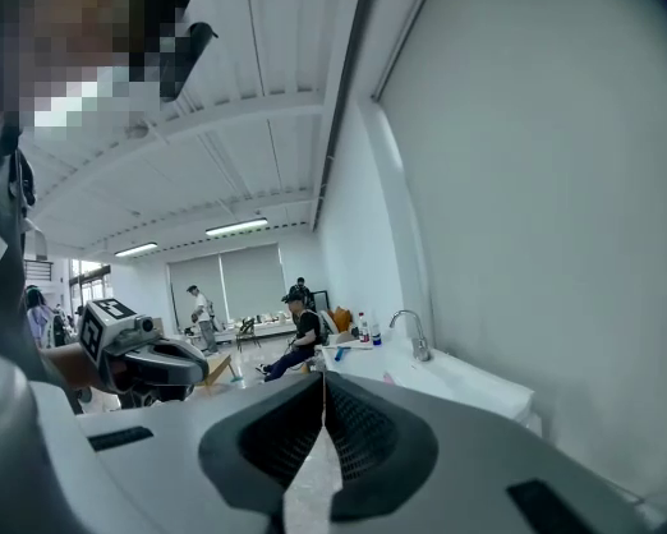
viewer distance to pixel (235, 193): 2.8 m
viewer distance to pixel (345, 122): 1.6 m
viewer distance to pixel (386, 119): 1.2 m
viewer distance to pixel (229, 116): 1.2 m
viewer distance to pixel (346, 320): 2.5 m
viewer distance to pixel (206, 276): 4.2 m
distance from camera to pixel (280, 240): 4.5 m
